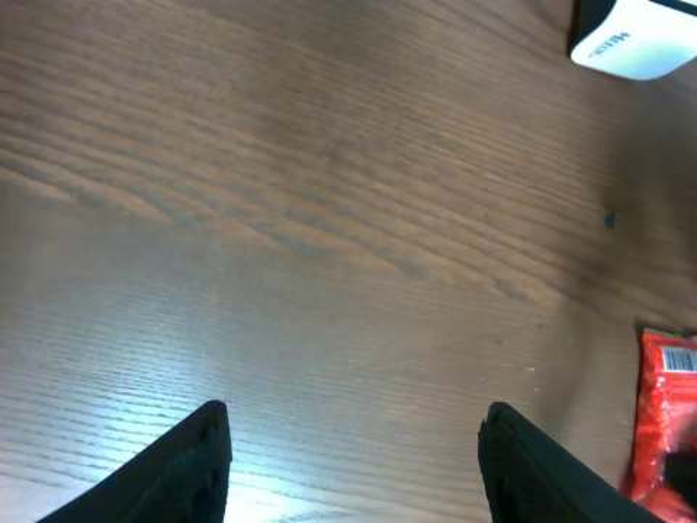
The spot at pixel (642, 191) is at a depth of 15.7 in.
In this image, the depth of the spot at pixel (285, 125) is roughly 12.9 in.
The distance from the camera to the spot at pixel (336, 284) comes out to 13.4 in.
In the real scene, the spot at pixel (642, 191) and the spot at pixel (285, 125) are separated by 12.1 in, point to point.
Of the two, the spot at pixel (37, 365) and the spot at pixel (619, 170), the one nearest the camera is the spot at pixel (37, 365).
